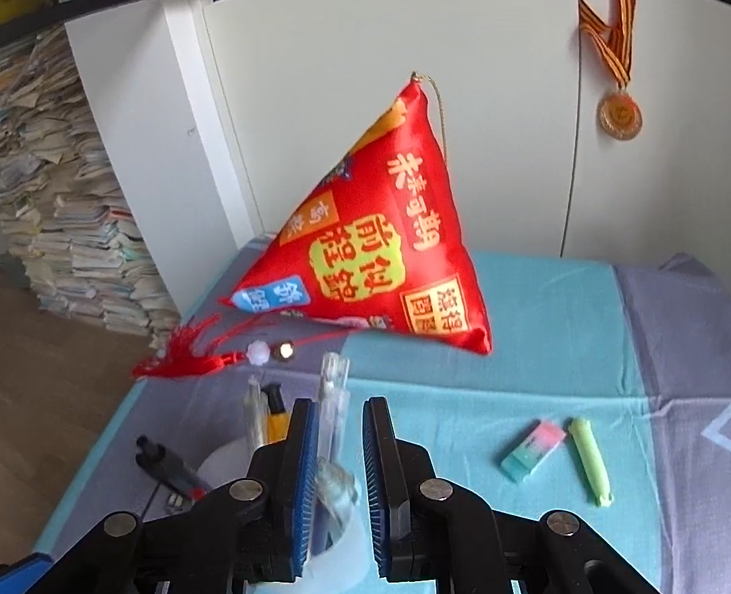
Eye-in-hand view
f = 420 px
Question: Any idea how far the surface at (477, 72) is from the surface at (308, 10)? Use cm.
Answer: roughly 23.9 cm

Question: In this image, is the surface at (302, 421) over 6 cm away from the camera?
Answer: yes

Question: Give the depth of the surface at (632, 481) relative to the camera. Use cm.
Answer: roughly 21.7 cm

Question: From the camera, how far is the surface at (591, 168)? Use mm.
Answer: roughly 506 mm

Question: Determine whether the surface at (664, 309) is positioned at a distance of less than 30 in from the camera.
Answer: yes

